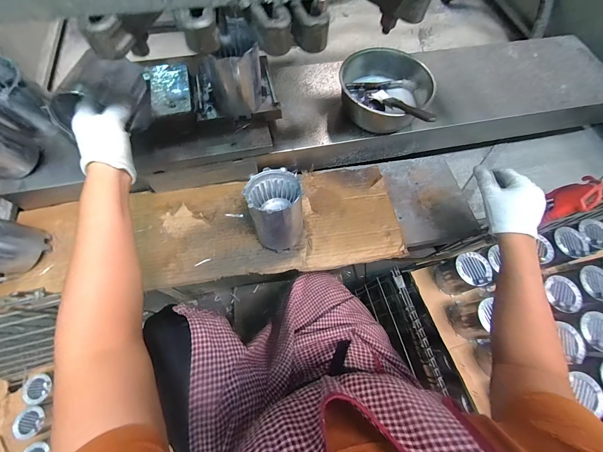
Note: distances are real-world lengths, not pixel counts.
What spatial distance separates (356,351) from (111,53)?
21.79 inches

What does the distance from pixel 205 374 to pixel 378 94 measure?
601 millimetres

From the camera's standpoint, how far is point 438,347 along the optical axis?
0.70 m

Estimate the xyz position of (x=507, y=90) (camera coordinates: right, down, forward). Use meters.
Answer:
(0.492, -0.324, 0.641)

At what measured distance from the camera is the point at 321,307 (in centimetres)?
62.0

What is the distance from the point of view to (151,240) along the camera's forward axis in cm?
50.7

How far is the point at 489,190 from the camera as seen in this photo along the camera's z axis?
42.4cm

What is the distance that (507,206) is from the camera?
0.41 meters

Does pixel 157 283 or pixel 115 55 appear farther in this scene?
pixel 157 283

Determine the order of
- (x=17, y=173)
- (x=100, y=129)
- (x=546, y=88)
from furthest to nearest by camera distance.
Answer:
1. (x=546, y=88)
2. (x=17, y=173)
3. (x=100, y=129)

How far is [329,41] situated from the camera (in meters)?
0.89

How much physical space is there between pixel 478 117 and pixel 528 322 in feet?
1.50

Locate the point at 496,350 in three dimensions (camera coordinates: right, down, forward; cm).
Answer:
(28.8, 18.3, 39.6)

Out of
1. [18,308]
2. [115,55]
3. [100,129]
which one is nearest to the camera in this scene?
[115,55]

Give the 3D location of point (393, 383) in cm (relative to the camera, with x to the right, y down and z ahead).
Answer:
(10.9, 18.7, 31.9)

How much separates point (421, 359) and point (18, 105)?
1059 millimetres

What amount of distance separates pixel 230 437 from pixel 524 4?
1.37 m

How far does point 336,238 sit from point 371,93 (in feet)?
1.05

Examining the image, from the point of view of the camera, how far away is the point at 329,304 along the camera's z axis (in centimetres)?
62.2

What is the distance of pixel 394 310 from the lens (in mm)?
843

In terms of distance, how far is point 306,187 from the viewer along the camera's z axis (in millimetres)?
566

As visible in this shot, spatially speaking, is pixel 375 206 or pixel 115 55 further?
pixel 375 206
